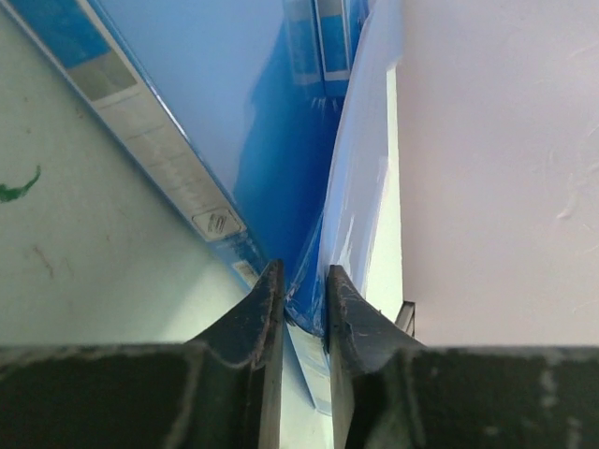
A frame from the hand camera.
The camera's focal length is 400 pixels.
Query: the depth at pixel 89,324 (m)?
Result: I'd estimate 0.110 m.
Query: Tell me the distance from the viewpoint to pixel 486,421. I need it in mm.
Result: The depth is 30 mm.
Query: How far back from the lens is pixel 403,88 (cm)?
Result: Looks like 43.3 cm.
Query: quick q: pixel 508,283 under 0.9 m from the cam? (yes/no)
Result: yes
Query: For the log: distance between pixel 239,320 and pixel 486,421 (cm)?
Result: My estimate is 7.0 cm.
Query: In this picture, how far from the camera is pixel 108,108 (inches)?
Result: That's 4.1 in.
